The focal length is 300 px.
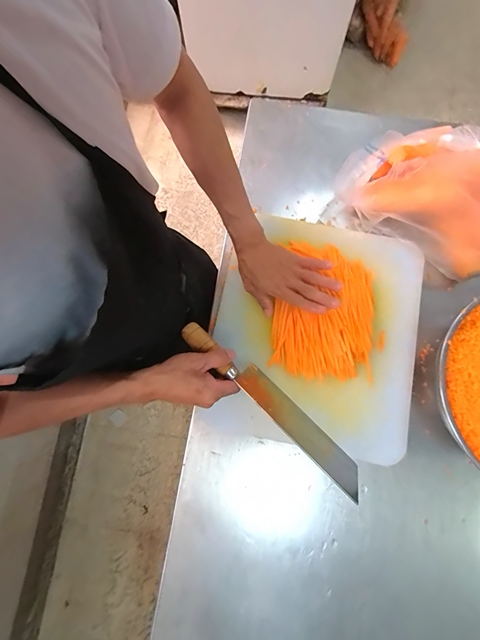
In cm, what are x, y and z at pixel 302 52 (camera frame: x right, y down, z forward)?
(28.2, -120.5, 135.6)

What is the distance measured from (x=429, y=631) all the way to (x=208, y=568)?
0.37 metres

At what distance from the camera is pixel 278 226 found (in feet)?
1.85

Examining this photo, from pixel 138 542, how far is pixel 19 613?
479mm

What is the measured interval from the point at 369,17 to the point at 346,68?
0.30m

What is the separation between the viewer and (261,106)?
66.6 centimetres

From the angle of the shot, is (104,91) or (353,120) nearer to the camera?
(104,91)

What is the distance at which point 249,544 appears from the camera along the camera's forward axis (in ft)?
1.59

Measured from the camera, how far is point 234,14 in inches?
53.37

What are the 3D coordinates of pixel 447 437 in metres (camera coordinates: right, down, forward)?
(0.358, 0.202, 0.519)

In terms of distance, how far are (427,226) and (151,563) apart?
1.61m

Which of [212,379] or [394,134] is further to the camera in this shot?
[394,134]

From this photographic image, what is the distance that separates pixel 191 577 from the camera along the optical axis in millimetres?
479

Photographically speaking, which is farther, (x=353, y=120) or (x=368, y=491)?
(x=353, y=120)

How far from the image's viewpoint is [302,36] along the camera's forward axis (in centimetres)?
132.3

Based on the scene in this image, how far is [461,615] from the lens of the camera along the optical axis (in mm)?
492

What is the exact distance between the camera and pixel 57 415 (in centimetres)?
38.1

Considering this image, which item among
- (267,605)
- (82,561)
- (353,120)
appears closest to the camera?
(267,605)

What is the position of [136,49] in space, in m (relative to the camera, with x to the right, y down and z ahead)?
(-0.091, -0.238, 0.265)

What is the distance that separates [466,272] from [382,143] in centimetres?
27.6

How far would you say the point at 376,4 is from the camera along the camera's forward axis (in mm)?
1664

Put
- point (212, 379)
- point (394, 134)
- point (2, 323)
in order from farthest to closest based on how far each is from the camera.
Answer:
point (394, 134) → point (212, 379) → point (2, 323)

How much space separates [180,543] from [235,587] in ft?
0.35
